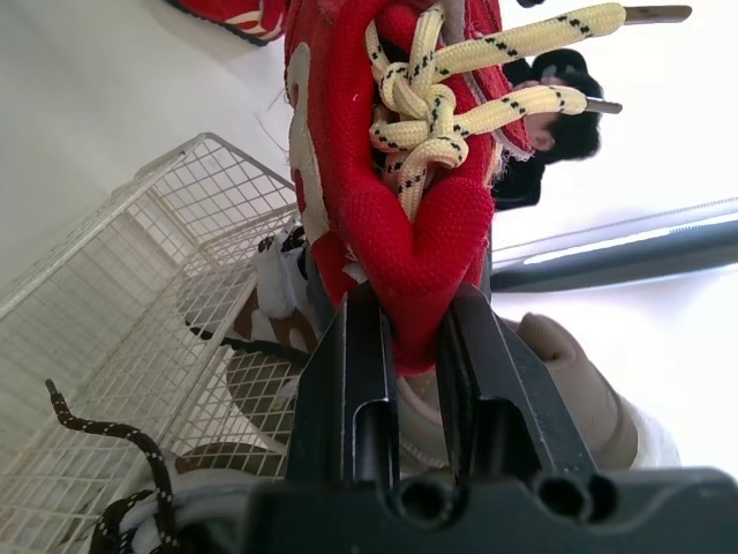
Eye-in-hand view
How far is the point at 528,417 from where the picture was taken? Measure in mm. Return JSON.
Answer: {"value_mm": 61}
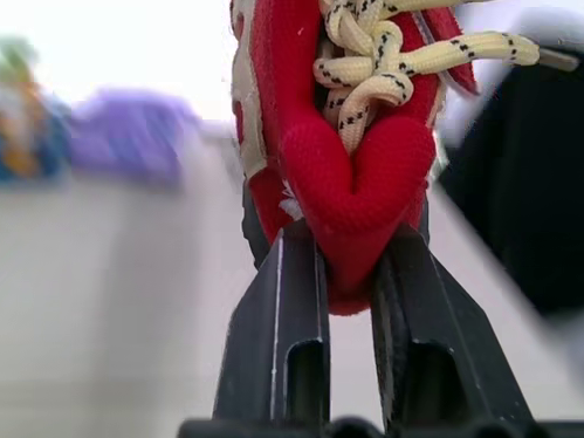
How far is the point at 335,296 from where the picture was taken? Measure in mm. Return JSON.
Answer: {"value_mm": 84}
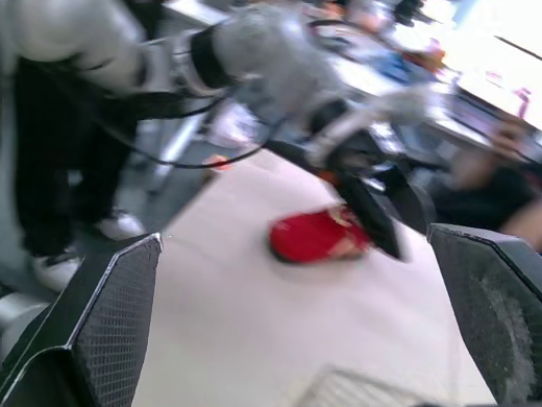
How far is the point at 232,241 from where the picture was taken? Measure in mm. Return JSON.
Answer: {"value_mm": 517}
